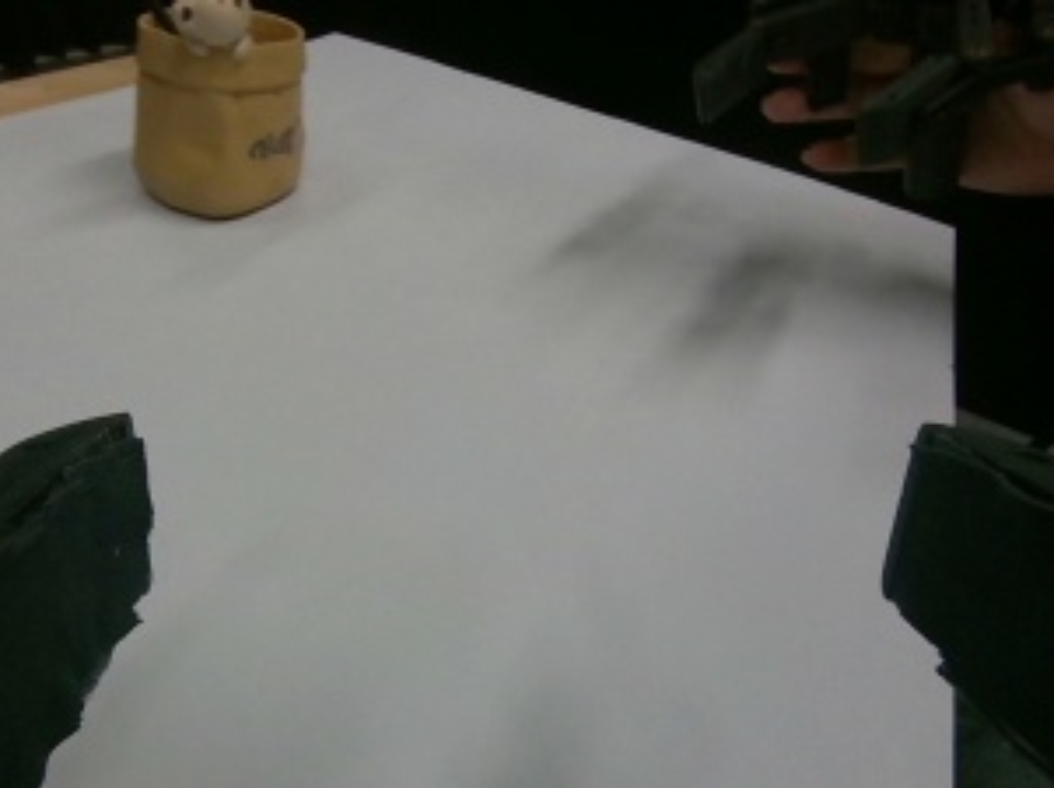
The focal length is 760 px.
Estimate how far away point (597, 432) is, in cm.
28.0
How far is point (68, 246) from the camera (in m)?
0.325
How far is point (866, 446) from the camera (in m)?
0.298
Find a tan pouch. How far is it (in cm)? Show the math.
Position in the image: (218, 113)
Edges: (138, 113), (299, 113)
Size in pixels = 299 - 138 = 161 px
Actual size: about 7.3 cm
Distance = focal length * actual size / size in pixels = 760 * 7.3 / 161 = 34.5 cm
